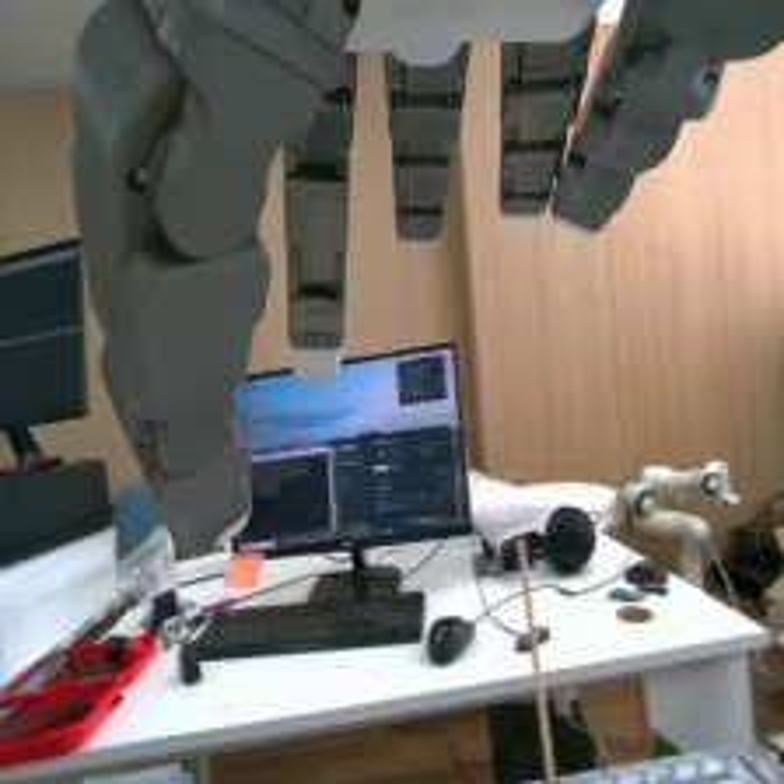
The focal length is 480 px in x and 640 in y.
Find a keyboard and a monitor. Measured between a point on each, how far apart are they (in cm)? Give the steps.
Keyboard: pixel (397, 617), depth ~ 88.7 cm
Monitor: pixel (43, 306), depth ~ 113.4 cm
Gap across the image ~ 96.5 cm
Depth gap = 113.4 - 88.7 = 24.7 cm
Distance = sqrt(gap across the image**2 + depth gap**2) = sqrt(96.5**2 + 24.7**2) = 99.6 cm
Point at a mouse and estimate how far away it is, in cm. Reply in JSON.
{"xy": [449, 638], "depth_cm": 76.1}
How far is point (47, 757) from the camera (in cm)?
66.3
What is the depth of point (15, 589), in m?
0.976
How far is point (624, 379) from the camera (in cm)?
267.5
